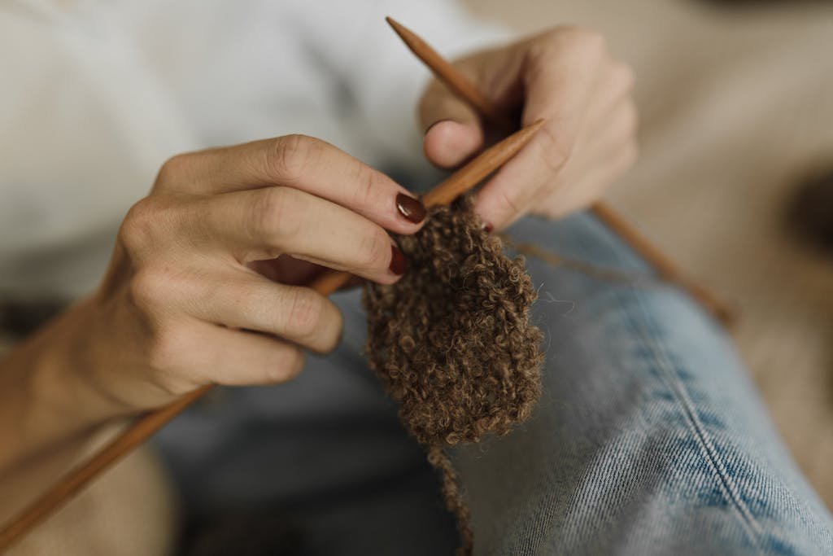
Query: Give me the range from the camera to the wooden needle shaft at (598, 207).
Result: 33.7 cm.
